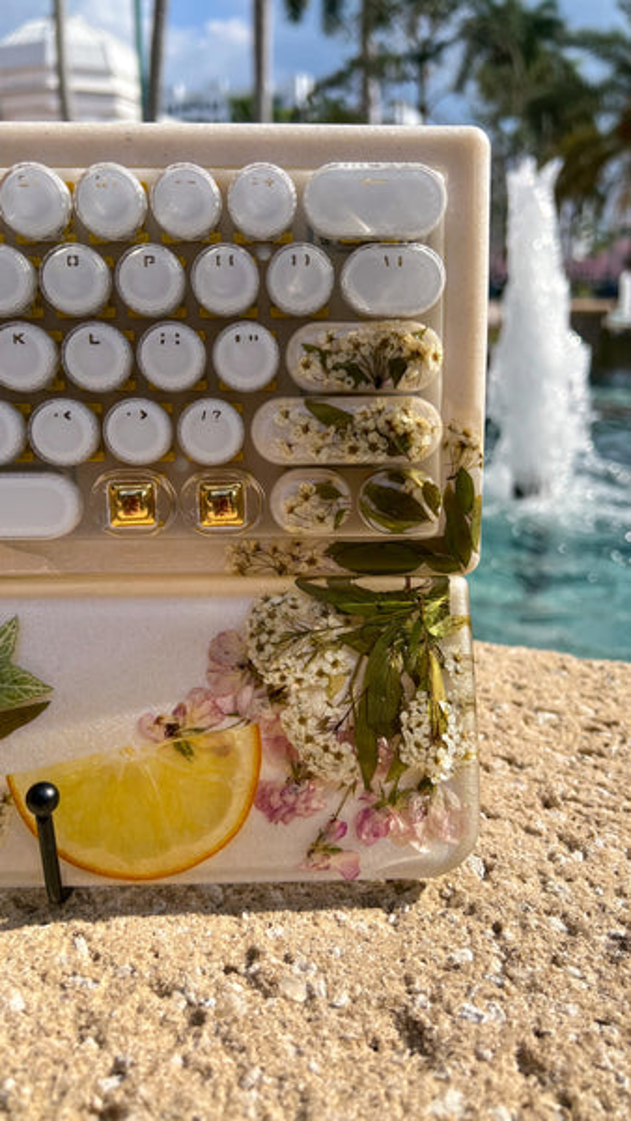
[request] What's the distance from my viewpoint to the black metal pin?
a. 35 cm
b. 154 cm
c. 73 cm
[reply] a. 35 cm
[request] Which one's longer overall, the black metal pin or the yellow lemon slice?
a. the black metal pin
b. the yellow lemon slice
[reply] b. the yellow lemon slice
